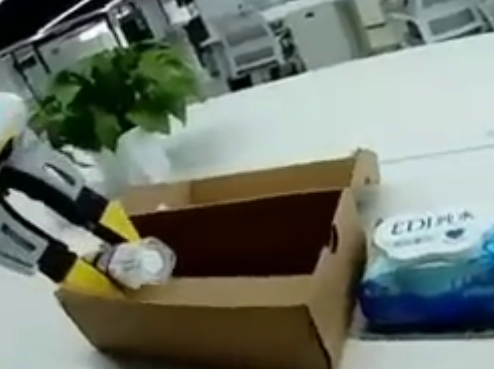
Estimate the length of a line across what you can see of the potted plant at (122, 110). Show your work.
Actual size ≈ 26.3 cm
Edge pixels: (90, 152), (170, 49)
Size in the image = √((170 − 90)² + (152 − 49)²) = 130 px
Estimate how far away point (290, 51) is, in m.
3.358
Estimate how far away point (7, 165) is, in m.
0.277
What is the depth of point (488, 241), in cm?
26.3
